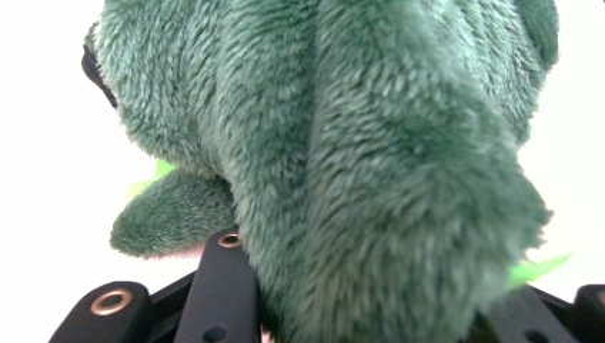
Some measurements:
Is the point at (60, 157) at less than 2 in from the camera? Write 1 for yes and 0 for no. 0
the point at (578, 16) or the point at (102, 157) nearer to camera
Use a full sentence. Comparing the point at (578, 16) and the point at (102, 157), the smaller distance from the camera belongs to the point at (102, 157).
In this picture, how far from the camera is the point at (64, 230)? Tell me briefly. The point at (64, 230) sits 4.3 in from the camera.
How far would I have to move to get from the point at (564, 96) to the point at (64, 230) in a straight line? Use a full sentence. As the crow flies, the point at (564, 96) to the point at (64, 230) is 8.8 in.
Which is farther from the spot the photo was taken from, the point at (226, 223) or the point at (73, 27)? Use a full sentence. Of the point at (226, 223) and the point at (73, 27), the camera is farther from the point at (73, 27).
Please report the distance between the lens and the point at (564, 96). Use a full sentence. From the lens, the point at (564, 96) is about 5.9 in away.
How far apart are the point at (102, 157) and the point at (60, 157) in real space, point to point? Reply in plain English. Straight-line distance, the point at (102, 157) to the point at (60, 157): 0.6 in.
